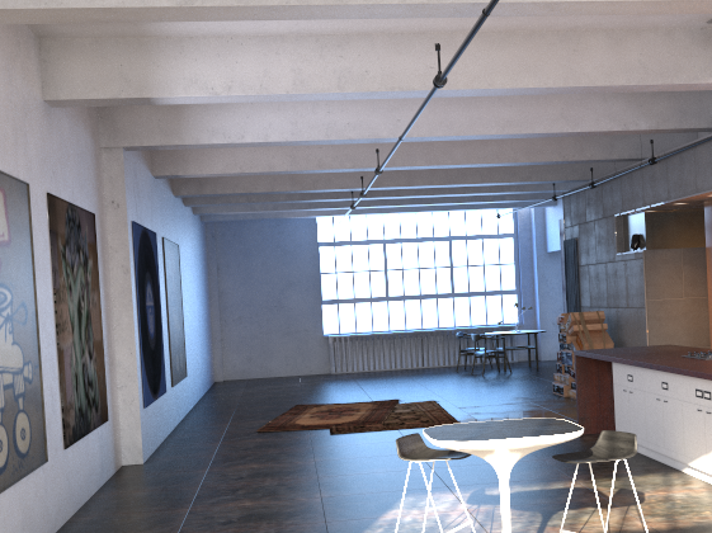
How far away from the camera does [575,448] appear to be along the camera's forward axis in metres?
11.5

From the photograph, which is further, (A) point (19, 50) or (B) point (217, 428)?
(B) point (217, 428)

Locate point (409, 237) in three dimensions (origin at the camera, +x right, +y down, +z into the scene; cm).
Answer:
(124, -65, 2601)

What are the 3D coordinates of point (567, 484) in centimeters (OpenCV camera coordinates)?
(181, 187, 944)

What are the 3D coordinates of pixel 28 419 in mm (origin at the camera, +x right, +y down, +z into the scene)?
(-2336, 1105, 8287)

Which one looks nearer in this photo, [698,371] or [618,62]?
[698,371]

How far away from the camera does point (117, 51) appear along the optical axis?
9723 millimetres

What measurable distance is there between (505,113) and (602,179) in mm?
4902

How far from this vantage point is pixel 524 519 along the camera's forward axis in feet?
26.6

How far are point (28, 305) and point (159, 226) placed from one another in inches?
289

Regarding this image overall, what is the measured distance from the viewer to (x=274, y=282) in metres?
25.7

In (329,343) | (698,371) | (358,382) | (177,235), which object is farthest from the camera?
(329,343)

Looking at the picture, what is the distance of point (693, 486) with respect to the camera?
891 centimetres

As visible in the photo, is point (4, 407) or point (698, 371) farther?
point (698, 371)

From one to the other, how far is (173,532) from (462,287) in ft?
58.9

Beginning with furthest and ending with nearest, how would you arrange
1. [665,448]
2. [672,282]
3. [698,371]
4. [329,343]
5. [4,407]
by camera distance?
[329,343] → [672,282] → [665,448] → [698,371] → [4,407]

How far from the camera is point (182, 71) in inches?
384

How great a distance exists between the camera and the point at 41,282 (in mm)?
9082

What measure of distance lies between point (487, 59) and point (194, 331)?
39.0 feet

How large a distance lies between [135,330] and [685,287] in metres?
7.56

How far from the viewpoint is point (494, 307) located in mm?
26095

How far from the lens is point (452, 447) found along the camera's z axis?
223 inches

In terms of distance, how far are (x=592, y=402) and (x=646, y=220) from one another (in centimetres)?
401
